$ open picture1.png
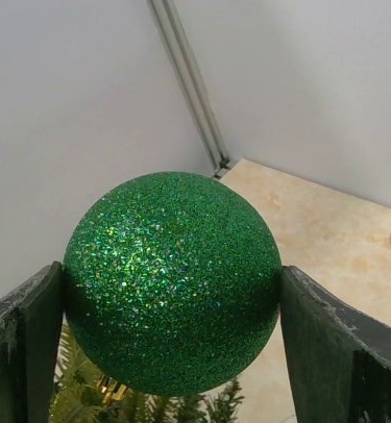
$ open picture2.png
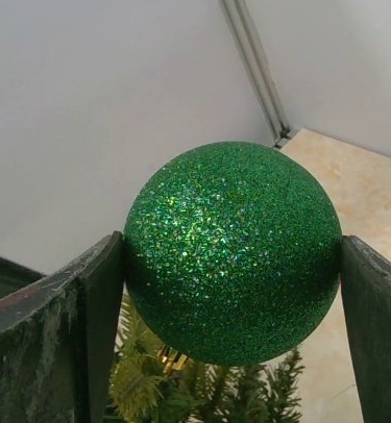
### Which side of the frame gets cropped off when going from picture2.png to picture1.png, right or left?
Left.

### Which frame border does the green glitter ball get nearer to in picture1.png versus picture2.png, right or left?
Left.

